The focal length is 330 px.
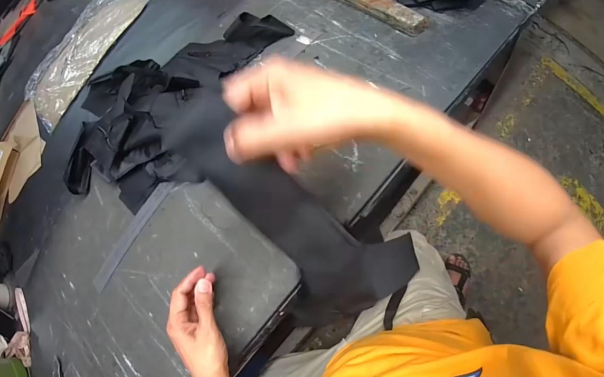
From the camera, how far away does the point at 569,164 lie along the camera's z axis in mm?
1205

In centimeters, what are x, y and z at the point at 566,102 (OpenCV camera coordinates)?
(137.9, -53.2, 127.7)

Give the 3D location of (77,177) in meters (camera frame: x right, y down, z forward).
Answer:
(-0.449, -0.041, 0.536)

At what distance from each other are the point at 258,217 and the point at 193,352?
0.185m

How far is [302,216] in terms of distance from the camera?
307mm

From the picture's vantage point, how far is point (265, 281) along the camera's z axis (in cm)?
40.8

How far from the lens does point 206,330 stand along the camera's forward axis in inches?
13.19

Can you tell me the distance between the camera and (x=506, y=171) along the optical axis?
23.9cm

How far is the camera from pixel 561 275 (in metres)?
0.198

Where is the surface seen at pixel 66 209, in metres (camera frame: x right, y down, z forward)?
(-0.508, 0.023, 0.564)

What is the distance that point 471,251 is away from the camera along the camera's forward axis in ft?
3.760

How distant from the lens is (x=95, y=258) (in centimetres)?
50.3

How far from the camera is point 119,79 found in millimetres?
531

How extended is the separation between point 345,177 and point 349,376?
26.3cm
